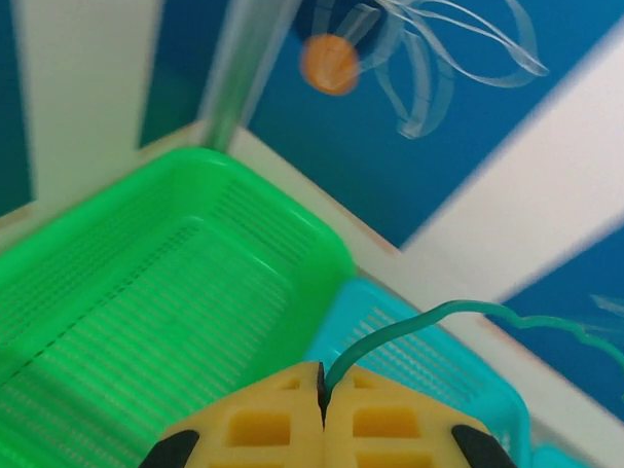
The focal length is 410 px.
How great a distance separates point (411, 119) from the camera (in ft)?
1.324

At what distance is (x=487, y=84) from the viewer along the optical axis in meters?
0.355

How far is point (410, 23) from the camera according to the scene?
35.9 cm

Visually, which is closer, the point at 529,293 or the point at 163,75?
the point at 163,75

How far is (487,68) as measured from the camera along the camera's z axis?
13.73 inches

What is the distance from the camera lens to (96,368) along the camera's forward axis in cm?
38.3

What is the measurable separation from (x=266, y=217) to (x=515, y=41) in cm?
32.4

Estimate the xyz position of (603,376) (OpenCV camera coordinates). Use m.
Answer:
(0.335, 0.164, 0.453)

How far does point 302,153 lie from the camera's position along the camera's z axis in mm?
485

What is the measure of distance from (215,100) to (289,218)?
0.163 meters

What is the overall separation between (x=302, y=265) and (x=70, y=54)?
1.101 feet

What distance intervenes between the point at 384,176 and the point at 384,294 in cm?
13.5

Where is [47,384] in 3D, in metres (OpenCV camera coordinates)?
(-0.234, 0.133, 0.359)

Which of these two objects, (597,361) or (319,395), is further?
(597,361)

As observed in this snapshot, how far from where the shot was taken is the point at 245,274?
51.8cm

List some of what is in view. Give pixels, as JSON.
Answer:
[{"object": "green cable", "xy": [442, 312]}]

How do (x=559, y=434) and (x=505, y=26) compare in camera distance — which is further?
(x=559, y=434)

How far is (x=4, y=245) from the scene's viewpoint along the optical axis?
1.082ft
